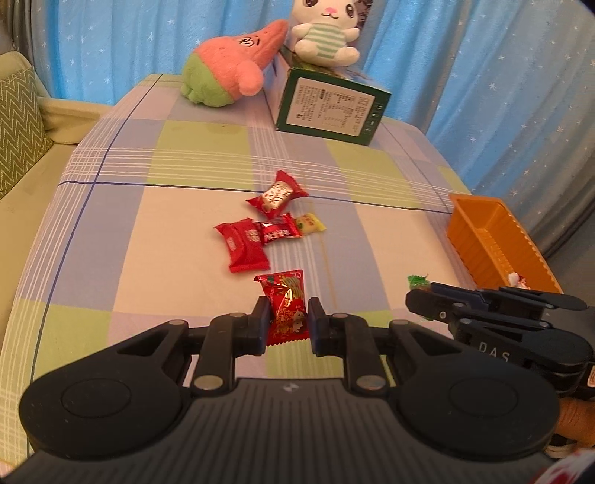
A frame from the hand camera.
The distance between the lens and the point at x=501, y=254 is 44.4 cm.
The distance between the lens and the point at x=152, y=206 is 30.4 cm.
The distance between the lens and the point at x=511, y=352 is 9.4 cm.
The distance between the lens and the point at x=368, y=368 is 6.6 cm.
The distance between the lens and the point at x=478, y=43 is 54.5 cm.
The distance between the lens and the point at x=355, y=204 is 40.7 cm.
